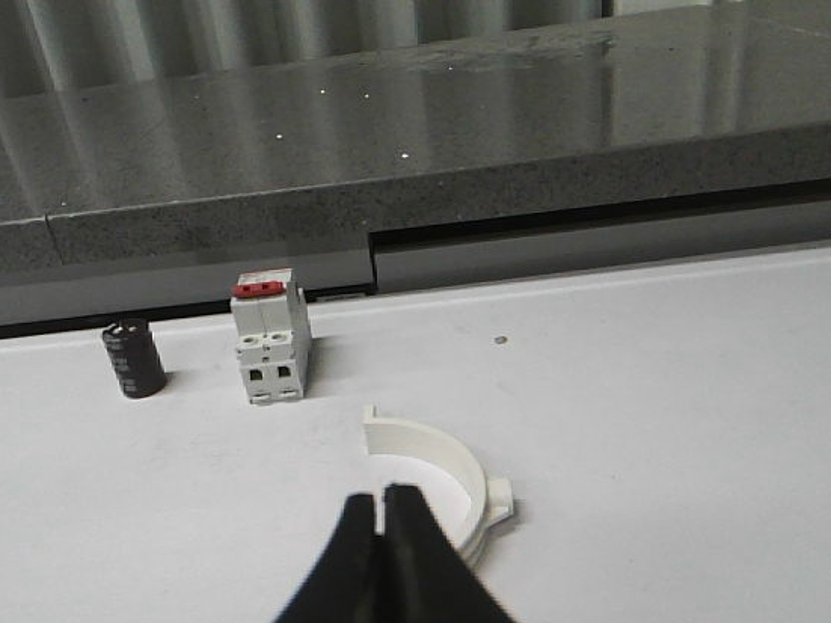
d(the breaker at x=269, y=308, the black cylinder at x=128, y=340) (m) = 0.098
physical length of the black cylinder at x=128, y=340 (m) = 0.052
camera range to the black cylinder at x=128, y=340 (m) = 0.477
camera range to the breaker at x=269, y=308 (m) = 0.453
